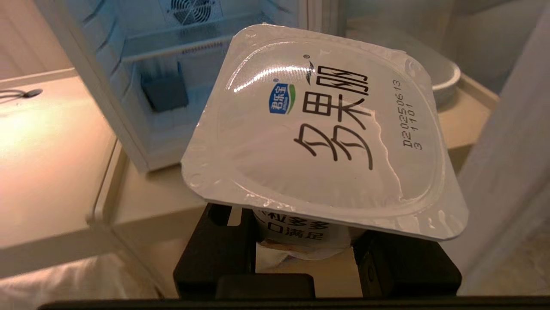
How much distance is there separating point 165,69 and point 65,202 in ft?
1.08

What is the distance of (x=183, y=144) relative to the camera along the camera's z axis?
55.4 centimetres

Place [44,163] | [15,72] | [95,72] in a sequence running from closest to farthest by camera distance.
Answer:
[95,72], [44,163], [15,72]

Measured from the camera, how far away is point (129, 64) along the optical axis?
548 mm

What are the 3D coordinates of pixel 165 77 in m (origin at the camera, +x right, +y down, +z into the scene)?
(-0.240, -0.169, 0.604)

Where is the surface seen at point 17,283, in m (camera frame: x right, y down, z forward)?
(-0.710, 0.350, 0.766)

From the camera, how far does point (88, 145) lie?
0.66 metres

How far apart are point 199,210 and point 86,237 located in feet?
0.68

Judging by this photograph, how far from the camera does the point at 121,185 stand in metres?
0.56

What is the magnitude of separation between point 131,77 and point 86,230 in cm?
29.3

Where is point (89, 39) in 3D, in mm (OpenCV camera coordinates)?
(-270, -167, 401)

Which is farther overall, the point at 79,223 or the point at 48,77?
the point at 48,77

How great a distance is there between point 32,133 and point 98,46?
1.584 ft

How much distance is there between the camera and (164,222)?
519 millimetres

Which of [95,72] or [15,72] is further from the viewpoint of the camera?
[15,72]

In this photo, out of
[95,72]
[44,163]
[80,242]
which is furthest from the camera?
[44,163]

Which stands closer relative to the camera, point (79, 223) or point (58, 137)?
point (79, 223)

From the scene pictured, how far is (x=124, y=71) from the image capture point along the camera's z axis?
513 millimetres

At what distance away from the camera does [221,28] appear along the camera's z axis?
1.973 feet

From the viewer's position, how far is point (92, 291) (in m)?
0.78

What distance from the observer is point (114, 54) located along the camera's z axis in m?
0.48

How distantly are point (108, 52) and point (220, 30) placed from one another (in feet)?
0.74

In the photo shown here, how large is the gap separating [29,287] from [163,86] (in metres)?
0.70
